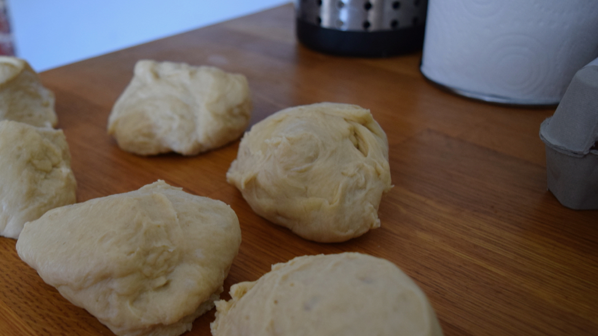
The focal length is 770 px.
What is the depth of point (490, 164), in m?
0.501
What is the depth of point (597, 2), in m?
0.501
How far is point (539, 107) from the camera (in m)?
0.554
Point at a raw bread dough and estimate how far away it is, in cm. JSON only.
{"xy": [137, 258], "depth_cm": 38.6}
